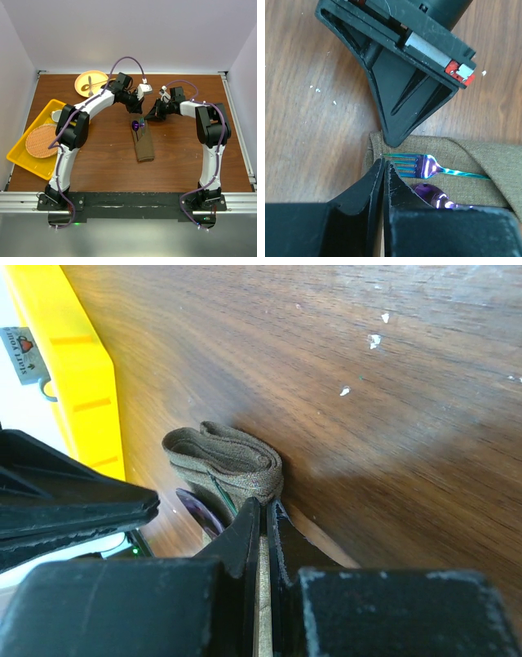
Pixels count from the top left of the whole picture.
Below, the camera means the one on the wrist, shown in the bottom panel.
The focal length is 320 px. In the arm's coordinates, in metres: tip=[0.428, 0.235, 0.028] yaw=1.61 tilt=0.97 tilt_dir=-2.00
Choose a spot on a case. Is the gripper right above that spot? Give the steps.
Case: pixel (233, 459)
Spot straight below the gripper: (286, 495)
Error right in the image ≈ -0.024 m
Error up in the image ≈ 0.014 m
Image right, in the arm's axes = (cos(yaw), sin(yaw)) = (cos(1.61), sin(1.61)) = (-0.039, 0.999)
Image up, in the arm's axes = (-sin(yaw), cos(yaw)) = (-0.999, -0.039)
Move = error right · image right + error up · image up = -0.024 · (-0.039, 0.999) + 0.014 · (-0.999, -0.039) = (-0.013, -0.025) m
Goal = tip + move = (0.428, 0.235) + (-0.013, -0.025) = (0.415, 0.210) m
Distance to move = √((-0.013)² + (-0.025)²) = 0.028 m
Lined up (within 0.02 m)? 0.028 ≥ 0.02, so no
